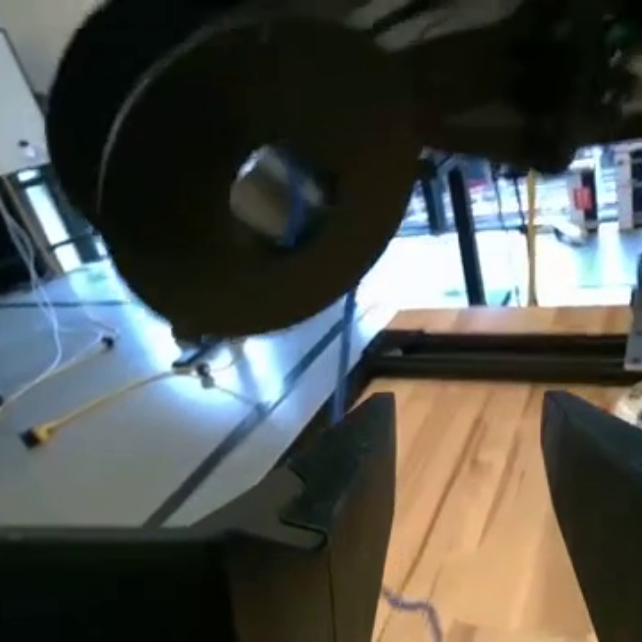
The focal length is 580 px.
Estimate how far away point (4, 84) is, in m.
3.286
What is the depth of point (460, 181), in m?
2.087
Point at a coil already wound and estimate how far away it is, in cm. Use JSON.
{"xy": [284, 82], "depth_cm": 9.8}
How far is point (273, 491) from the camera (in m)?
0.068
